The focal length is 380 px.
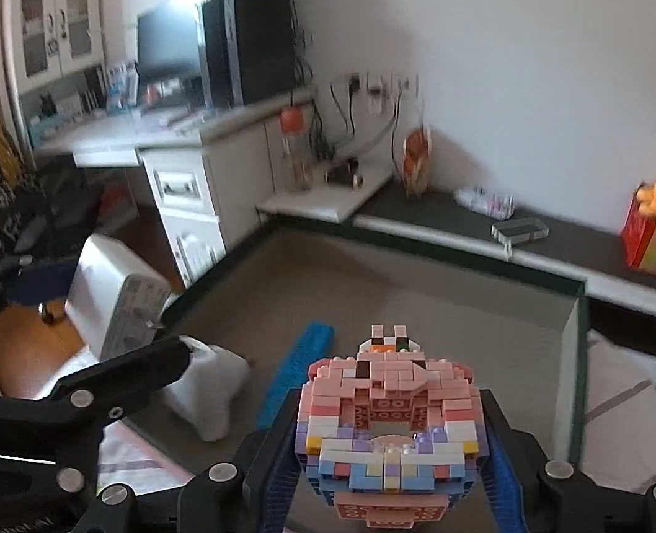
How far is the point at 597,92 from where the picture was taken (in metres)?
0.791

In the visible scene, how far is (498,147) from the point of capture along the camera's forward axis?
1043 mm

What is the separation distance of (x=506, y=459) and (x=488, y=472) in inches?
0.50

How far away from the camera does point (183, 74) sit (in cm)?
129.1

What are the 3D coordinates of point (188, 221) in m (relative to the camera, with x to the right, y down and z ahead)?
(-0.421, -0.139, 1.096)

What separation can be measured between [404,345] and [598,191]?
1.155 m

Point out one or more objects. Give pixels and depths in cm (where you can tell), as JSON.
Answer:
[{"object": "blue brick strip", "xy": [296, 367], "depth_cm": 25.6}, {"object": "pink brick-built ring", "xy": [388, 424]}, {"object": "low cabinet", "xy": [581, 250], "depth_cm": 88.6}, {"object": "desk", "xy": [178, 151], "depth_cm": 94.9}]

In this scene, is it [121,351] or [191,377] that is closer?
[121,351]

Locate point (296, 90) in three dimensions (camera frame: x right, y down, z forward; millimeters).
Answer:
(-121, -590, 1191)

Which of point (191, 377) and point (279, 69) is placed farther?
point (279, 69)

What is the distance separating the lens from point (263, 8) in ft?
3.127

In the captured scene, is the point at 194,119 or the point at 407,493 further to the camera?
the point at 194,119

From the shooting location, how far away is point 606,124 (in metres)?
0.821

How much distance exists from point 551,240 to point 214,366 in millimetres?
995

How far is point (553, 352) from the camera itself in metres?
0.251

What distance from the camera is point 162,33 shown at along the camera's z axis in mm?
1234

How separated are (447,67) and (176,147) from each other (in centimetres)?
80.0

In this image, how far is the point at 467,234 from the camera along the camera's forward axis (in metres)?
0.977
